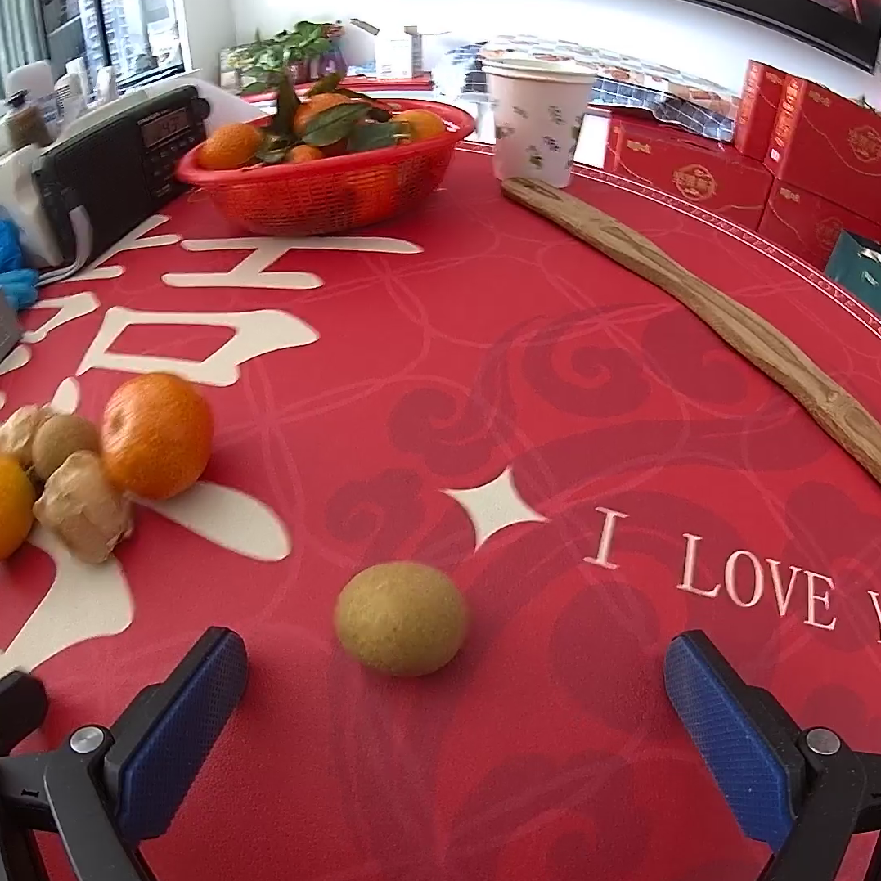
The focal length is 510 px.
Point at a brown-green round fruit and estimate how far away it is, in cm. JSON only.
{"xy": [402, 617], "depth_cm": 9.6}
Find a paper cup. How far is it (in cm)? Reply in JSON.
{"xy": [538, 100], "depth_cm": 22.7}
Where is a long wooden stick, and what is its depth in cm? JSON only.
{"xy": [806, 384], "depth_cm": 16.3}
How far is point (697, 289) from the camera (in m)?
0.198
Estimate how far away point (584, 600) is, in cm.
12.2
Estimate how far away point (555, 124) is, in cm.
24.0
